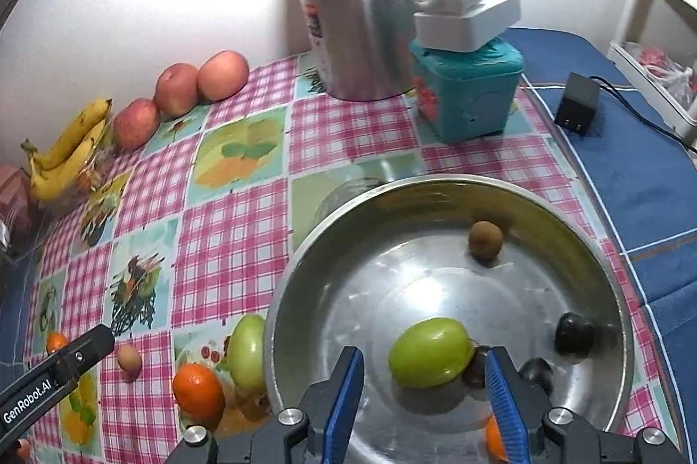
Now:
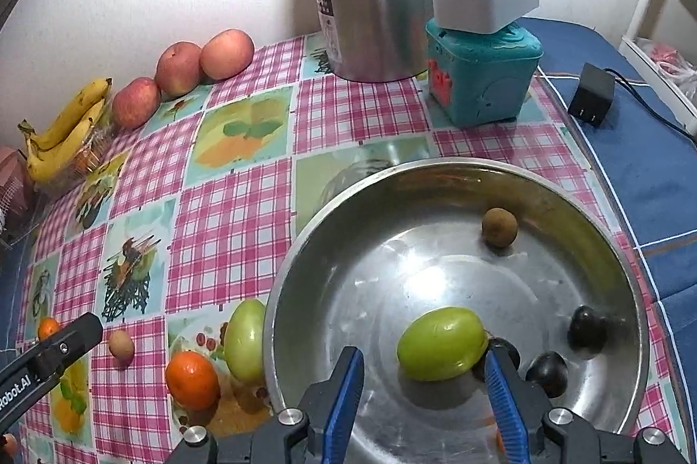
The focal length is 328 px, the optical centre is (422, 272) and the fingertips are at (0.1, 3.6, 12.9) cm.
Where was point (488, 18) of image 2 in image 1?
[468, 37]
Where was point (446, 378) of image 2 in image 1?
[434, 384]
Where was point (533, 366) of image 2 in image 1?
[520, 372]
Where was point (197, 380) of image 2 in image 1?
[202, 390]
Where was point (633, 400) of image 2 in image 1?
[618, 404]
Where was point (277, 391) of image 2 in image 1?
[277, 399]
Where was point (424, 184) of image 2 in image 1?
[413, 201]
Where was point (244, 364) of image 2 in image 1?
[246, 375]
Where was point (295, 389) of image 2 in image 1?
[294, 393]
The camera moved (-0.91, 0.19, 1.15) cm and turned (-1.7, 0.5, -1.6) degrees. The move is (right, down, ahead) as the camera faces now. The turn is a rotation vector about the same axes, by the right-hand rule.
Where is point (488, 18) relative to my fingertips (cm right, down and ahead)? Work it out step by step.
Match in image 1: (468, 37)
Lens distortion: too large to triangulate
Depth by eye ≈ 17.0 cm
Right of the camera ≈ 4.5 cm
Down from the camera ≈ -17.2 cm
From the fingertips = (right, down, depth) − fingertips = (4.5, -17.2, 17.0) − (0.1, 3.6, 12.9) = (4.4, -20.8, 4.1) cm
Between the fingers? no
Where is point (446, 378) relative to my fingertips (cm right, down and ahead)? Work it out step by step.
Match in image 1: (434, 384)
Lens distortion: small
Corrected for the turn = (434, 384) rotated by (1.7, -0.5, 1.6) degrees = (428, 373)
Disparity in x = 428 − 446 = -18 px
Pixels from centre = 428 − 422 = 6 px
Depth = (focal length × move right − pixels from centre × move ahead) ÷ disparity = (328 × (-0.91) − 6 × 1.15) ÷ (-18) = (-298.48 − 6.9) ÷ (-18) = -305.38 ÷ (-18) = 17.0 cm
Right of the camera ≈ 1.3 cm
Down from the camera ≈ 5.7 cm
From the fingertips = (right, down, depth) − fingertips = (1.3, 5.7, 17.0) − (0.1, 3.6, 12.9) = (1.2, 2.1, 4.1) cm
Between the fingers? no
